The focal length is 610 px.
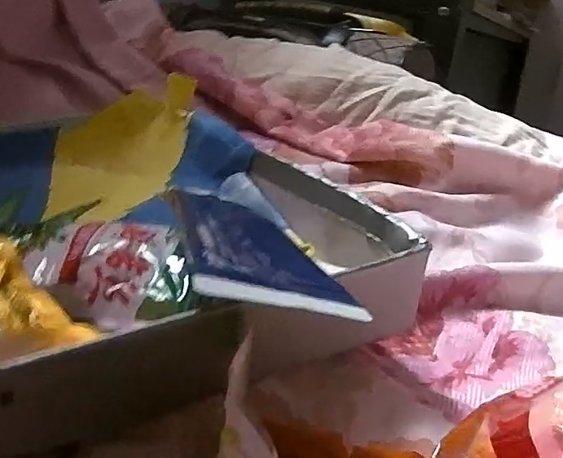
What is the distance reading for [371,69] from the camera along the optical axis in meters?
0.469

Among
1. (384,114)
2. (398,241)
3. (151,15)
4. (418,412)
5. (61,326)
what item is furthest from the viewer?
(151,15)

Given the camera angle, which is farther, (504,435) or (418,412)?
(418,412)

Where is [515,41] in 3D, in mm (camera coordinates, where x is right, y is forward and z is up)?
(704, 1724, 606)

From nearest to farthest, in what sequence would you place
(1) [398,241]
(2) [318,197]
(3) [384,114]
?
(1) [398,241]
(2) [318,197]
(3) [384,114]

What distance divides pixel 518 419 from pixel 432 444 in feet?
0.161

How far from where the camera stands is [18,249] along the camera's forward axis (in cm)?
22.5

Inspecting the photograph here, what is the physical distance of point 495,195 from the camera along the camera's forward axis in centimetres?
38.7

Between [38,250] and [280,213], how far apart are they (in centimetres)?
12.3

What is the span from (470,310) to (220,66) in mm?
276

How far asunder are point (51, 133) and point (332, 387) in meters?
0.258

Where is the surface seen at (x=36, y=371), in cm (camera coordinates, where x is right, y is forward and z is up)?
(-6.3, 14.2, -3.4)

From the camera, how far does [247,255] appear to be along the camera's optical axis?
17.5 cm

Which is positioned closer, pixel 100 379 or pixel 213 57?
pixel 100 379

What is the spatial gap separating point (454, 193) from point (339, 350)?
21.1cm

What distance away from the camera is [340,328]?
0.207 m

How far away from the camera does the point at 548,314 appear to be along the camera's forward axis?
11.82 inches

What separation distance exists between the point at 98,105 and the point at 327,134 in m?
0.178

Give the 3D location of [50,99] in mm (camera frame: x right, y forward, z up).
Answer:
(-179, 440, 105)

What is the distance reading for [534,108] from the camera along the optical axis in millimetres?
1768

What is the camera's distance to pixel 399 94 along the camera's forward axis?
17.61 inches

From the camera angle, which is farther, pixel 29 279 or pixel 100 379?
pixel 29 279

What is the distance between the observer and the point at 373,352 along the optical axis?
0.818 feet
